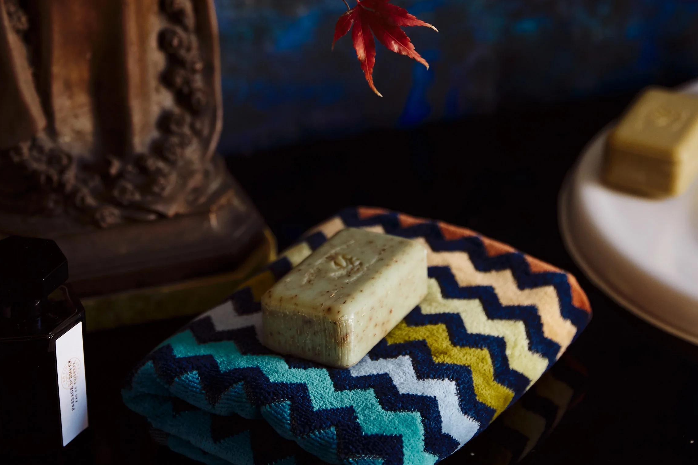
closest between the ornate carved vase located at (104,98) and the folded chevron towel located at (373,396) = The folded chevron towel.
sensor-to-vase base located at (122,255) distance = 86.5 cm.
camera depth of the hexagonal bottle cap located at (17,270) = 74.4 cm.
